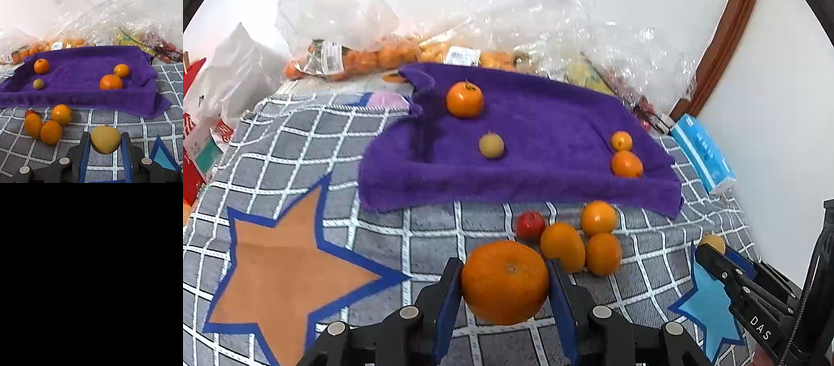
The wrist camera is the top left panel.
The true width of the yellow fruit near [105, 140] is 2.5cm.
The yellow fruit near [105, 140] sits 10.5cm from the camera.
